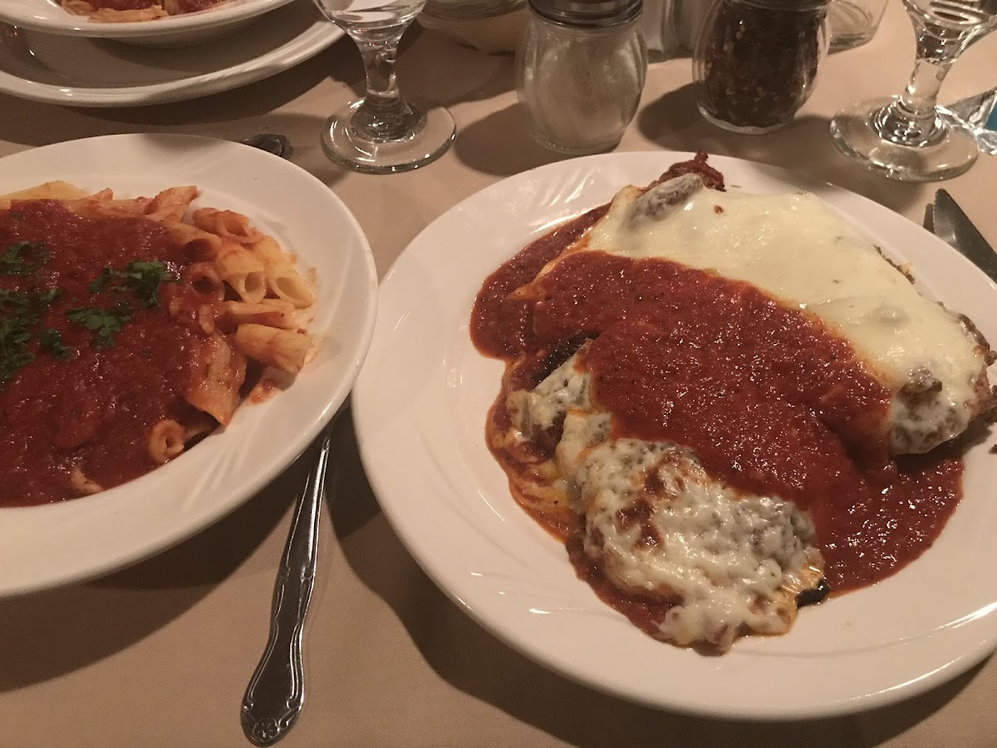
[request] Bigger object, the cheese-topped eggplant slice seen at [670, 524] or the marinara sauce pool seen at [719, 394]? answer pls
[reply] the marinara sauce pool
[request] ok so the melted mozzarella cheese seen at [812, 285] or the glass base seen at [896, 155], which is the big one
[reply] the melted mozzarella cheese
